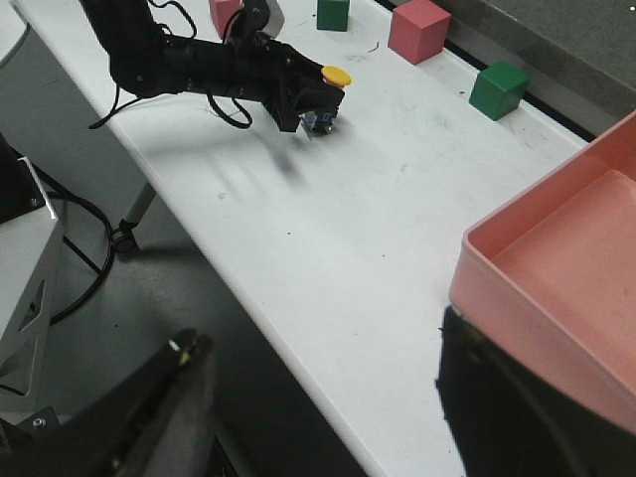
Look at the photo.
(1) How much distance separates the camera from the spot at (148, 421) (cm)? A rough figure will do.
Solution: ~8 centimetres
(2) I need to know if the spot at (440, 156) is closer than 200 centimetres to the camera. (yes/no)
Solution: yes
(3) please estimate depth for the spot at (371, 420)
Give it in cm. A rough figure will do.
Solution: ~42 centimetres
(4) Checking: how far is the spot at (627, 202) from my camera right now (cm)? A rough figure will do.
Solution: ~57 centimetres
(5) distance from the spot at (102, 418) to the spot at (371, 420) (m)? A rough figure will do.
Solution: ~0.38 metres
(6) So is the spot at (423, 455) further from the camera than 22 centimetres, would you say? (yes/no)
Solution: yes
